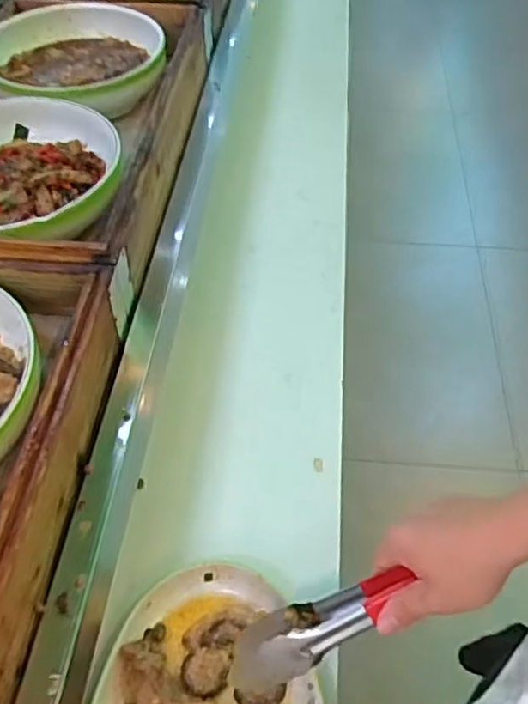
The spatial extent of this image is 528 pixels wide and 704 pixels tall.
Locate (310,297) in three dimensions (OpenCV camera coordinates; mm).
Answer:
(65, -76, 910)

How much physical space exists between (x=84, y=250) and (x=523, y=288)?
1559mm

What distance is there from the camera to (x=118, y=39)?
36.80 inches

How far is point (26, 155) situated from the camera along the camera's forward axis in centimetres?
75.5

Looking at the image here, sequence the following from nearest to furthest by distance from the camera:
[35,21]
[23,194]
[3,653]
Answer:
[3,653]
[23,194]
[35,21]

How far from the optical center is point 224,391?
845 millimetres

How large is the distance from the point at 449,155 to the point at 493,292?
0.582 meters

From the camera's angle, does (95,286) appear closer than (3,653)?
No

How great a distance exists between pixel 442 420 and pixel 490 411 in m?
0.126

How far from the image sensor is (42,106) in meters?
0.771

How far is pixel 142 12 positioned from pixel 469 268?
4.167 ft

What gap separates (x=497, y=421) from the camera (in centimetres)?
164.5

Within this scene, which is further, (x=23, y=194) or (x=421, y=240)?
(x=421, y=240)

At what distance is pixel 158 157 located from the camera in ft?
2.465

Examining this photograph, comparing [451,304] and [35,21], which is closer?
[35,21]

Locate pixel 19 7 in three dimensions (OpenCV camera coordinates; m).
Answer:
(-0.350, -0.494, 0.947)

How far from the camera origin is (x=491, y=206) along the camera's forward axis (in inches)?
80.59

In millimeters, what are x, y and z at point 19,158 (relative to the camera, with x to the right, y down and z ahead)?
(-276, -220, 753)

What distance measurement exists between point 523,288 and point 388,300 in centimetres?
41.2

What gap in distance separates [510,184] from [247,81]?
1287 mm

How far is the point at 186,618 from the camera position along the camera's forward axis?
59.8 centimetres

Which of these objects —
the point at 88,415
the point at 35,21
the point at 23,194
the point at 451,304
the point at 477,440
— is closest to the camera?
the point at 88,415

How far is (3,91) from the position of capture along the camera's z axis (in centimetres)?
81.2
